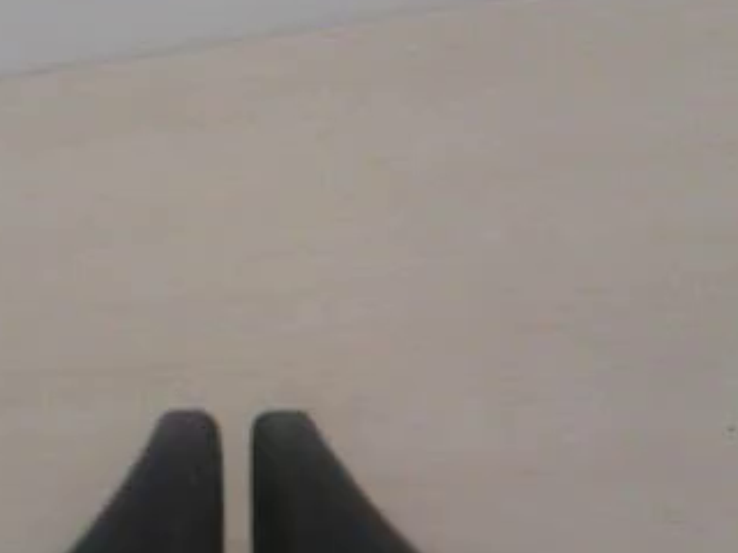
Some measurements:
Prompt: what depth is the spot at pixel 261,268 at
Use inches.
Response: 17.4 inches

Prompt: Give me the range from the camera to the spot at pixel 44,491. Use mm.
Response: 351 millimeters

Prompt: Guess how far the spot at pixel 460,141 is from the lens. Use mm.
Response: 507 millimeters

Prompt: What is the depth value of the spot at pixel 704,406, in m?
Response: 0.369 meters

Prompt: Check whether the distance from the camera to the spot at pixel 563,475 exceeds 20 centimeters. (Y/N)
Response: Y

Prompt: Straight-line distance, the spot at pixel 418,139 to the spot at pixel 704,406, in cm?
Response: 19.2 centimeters

